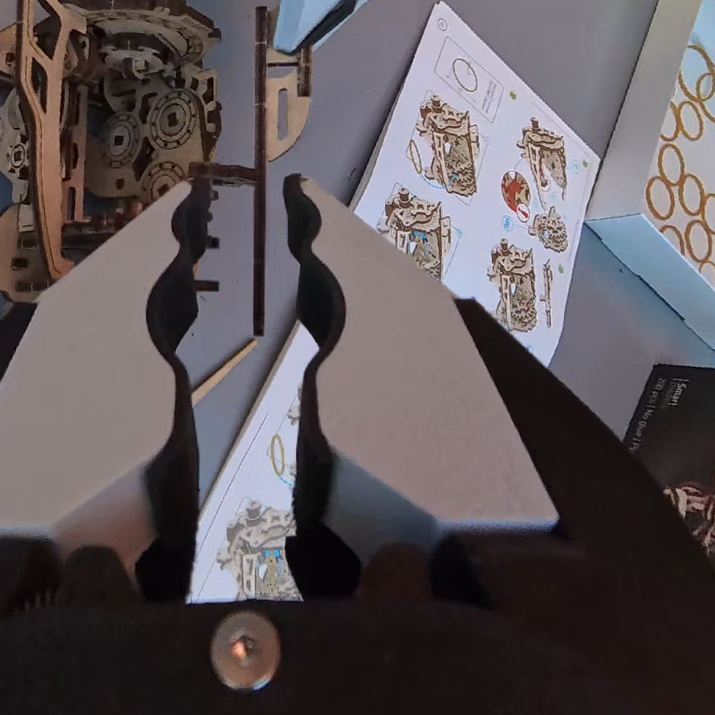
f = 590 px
- Point (x=473, y=202) is it farther from camera than point (x=637, y=168)? True or false?
- False
- Point (x=325, y=337) is it farther from camera than point (x=594, y=275)? True or false?
- False
- Point (x=703, y=428) is it farther from camera than point (x=498, y=141)? True or false?
- True
- Work out how far point (x=473, y=202) is from point (x=325, y=337). I need it in mm.
- 217 millimeters
- How far into the scene is point (x=695, y=143), counting from the camera? I need it in mm.
- 423 millimeters
- Quick check: how far is point (x=703, y=428) from point (x=594, y=275)? I need it in mm.
- 92 millimeters
- How far does point (x=637, y=168) sit from point (x=695, y=143)? I need it in mm.
- 116 millimeters
